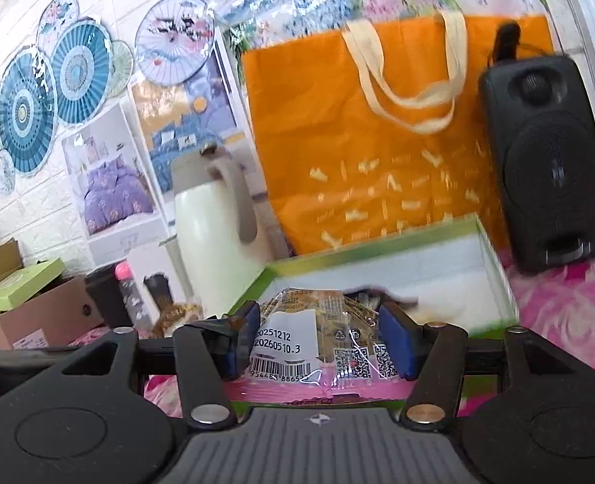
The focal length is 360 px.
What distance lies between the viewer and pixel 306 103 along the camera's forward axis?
0.422 meters

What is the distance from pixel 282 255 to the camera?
1.870ft

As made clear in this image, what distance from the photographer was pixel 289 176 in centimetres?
46.3

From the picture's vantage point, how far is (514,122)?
302 millimetres

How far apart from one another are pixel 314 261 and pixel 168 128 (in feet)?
1.100

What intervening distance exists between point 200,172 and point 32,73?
1.957 feet

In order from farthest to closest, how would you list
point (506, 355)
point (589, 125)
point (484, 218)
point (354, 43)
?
1. point (484, 218)
2. point (354, 43)
3. point (589, 125)
4. point (506, 355)

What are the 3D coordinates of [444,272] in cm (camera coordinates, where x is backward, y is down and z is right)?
(-41.6, 3.8, 17.5)

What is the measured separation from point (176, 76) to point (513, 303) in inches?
22.28

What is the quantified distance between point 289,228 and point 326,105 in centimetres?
16.4

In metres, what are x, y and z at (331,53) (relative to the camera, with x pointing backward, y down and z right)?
(-0.399, -0.225, 0.039)

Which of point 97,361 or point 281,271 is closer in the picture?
point 97,361

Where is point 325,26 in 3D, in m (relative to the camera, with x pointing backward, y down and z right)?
(-0.442, -0.295, 0.035)

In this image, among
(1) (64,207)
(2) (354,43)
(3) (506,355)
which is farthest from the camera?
(1) (64,207)

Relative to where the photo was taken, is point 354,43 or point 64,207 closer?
point 354,43

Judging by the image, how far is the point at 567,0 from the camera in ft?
1.071

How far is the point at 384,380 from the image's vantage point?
4.11 inches

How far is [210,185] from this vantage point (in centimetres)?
47.6

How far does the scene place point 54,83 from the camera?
61.4cm

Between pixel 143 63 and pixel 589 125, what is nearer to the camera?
pixel 589 125

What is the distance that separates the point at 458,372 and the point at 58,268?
2.701 feet

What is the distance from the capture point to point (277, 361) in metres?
0.114

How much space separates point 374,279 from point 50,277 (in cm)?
64.9
